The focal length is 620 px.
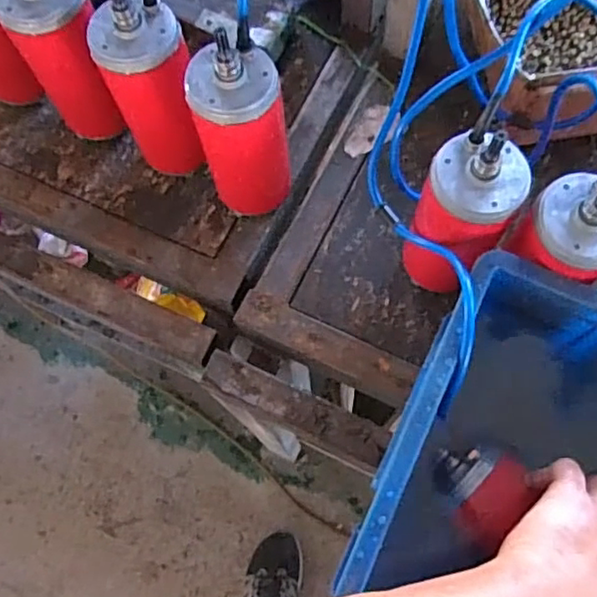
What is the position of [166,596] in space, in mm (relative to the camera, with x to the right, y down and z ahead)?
(-265, 601, 1253)

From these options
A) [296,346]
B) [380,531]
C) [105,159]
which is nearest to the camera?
[380,531]

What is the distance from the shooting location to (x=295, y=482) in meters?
1.293

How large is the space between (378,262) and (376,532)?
0.287 meters

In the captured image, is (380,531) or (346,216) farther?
(346,216)

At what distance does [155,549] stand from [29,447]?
1.164 feet

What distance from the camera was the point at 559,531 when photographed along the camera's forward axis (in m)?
0.389

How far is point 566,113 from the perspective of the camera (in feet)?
2.022

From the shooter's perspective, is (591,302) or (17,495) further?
(17,495)

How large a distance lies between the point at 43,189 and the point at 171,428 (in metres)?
0.793

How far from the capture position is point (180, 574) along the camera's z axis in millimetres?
1254

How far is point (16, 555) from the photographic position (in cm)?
129.7

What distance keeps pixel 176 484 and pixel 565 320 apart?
1.030 metres

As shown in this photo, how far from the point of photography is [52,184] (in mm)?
663

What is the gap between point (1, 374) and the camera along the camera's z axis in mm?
1393

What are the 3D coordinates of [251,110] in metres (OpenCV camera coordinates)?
(-0.036, -0.148, 0.490)

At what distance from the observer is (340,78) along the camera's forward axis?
691mm

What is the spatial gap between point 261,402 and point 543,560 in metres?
0.292

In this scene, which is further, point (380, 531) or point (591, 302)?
point (591, 302)

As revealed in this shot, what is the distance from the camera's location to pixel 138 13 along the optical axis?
0.503 m

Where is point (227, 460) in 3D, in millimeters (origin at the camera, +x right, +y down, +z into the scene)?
(-149, 343, 1311)

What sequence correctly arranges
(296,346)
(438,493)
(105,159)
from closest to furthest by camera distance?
(438,493) → (296,346) → (105,159)

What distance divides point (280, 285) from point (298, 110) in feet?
0.673
